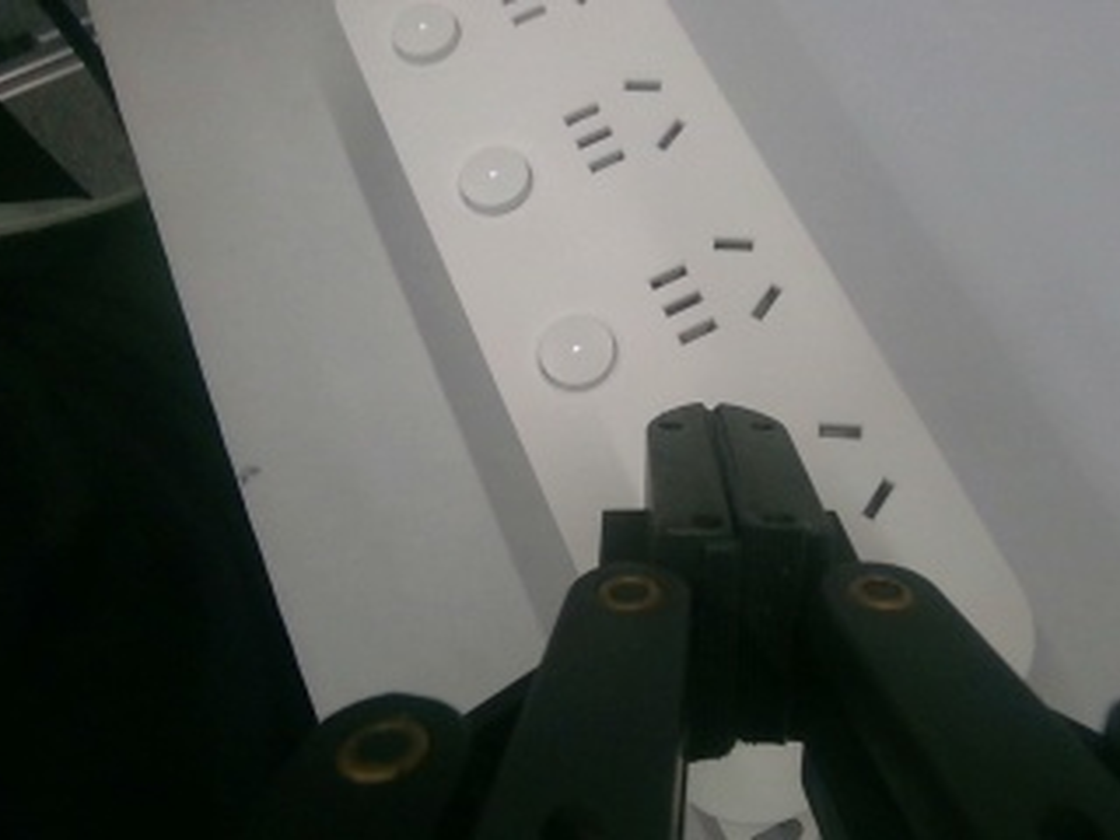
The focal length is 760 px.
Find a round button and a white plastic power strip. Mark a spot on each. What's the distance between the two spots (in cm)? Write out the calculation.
Round button: at (575, 348), depth ≈ 14.4 cm
White plastic power strip: at (652, 299), depth ≈ 14.7 cm
Difference in the image plane ≈ 1.8 cm
Depth difference = 14.7 − 14.4 = 0.3 cm
Total distance = √(difference in the image plane² + depth difference²) = √(1.8² + 0.3²) = 1.8 cm
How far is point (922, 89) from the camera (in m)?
0.19
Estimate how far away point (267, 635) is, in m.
0.20
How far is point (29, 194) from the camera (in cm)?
39.6
